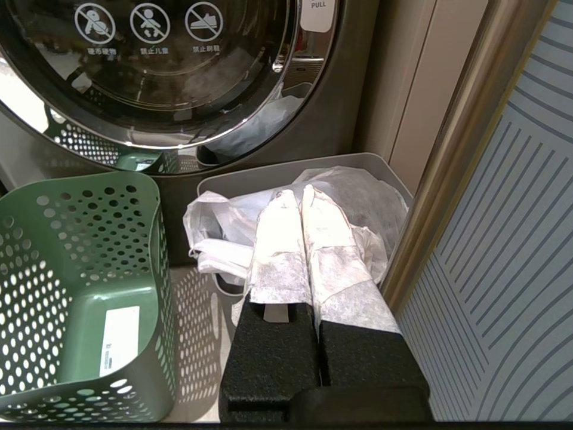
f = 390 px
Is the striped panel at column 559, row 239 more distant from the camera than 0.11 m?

yes

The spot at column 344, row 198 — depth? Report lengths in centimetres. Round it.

That's 62 cm.

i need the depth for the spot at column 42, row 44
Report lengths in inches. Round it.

Approximately 20 in.

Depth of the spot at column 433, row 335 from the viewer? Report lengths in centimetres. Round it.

I'd estimate 45 cm.

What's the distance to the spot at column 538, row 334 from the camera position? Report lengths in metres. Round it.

It's 0.29 m away.

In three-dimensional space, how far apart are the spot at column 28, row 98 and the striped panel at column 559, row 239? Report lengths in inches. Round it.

approx 26 in

